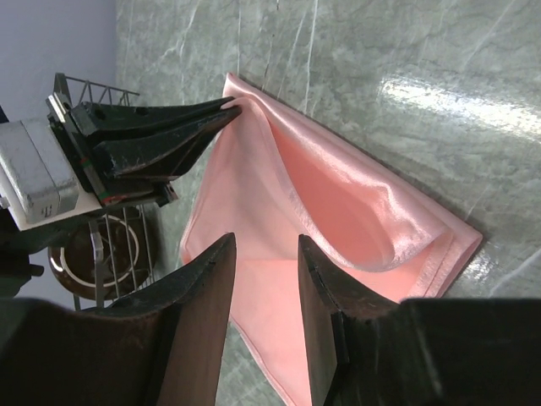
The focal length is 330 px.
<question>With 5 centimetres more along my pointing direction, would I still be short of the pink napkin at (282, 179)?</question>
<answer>Yes</answer>
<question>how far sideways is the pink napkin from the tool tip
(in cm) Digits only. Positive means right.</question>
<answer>0.9</answer>
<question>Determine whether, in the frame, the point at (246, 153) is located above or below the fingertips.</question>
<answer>Above</answer>
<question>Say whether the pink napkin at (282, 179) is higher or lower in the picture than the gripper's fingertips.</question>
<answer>Higher</answer>
